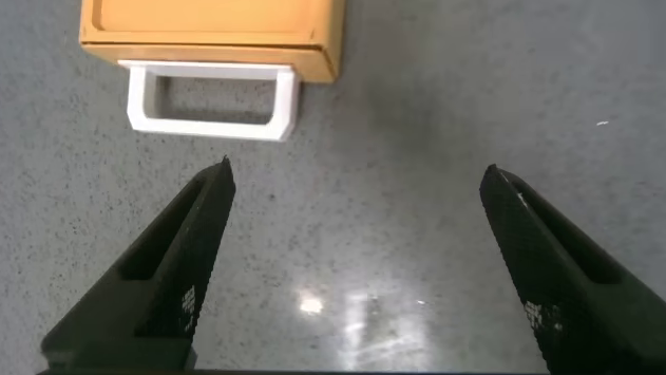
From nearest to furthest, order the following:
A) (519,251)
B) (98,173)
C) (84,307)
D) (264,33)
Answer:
(84,307)
(519,251)
(264,33)
(98,173)

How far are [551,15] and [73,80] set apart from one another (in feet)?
1.490

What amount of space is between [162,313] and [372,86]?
27.0 centimetres

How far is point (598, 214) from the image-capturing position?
0.276 meters

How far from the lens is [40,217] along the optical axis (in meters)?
0.351

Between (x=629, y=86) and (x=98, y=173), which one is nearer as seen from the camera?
(x=629, y=86)

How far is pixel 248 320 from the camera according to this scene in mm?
317

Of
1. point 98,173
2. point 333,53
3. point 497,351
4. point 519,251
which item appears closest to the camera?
point 519,251

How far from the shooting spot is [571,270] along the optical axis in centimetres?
7.8

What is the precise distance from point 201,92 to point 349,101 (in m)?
0.144

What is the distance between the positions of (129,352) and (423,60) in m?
0.299

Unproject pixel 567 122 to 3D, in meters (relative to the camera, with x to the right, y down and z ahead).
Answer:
(0.193, -0.054, 0.281)

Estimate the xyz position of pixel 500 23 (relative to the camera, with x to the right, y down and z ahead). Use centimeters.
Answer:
(14.2, -13.9, 29.0)

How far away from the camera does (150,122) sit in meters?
0.290

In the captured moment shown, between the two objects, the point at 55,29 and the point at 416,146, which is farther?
the point at 55,29

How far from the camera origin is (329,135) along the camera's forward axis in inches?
12.17

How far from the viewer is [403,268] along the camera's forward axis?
29.8 cm

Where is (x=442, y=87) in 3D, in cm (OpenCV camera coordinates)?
(9.5, -8.6, 29.6)

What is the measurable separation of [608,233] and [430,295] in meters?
0.151

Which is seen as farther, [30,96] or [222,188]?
[30,96]

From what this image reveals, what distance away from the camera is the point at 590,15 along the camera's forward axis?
0.280 m

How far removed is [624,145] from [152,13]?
1.253ft

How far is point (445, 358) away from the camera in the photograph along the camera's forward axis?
291 millimetres
